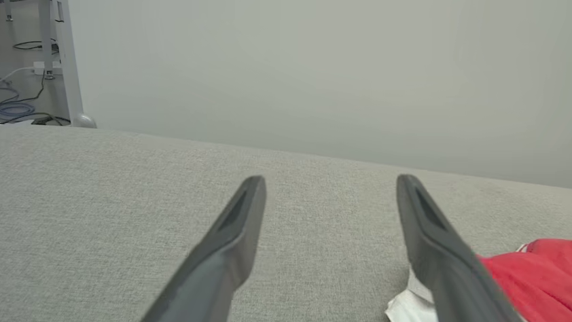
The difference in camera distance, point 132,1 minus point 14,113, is -573 mm.
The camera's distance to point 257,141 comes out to 704 mm.
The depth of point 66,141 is 404 mm.
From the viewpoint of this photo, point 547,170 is 686 mm away.
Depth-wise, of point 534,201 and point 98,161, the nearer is point 98,161.
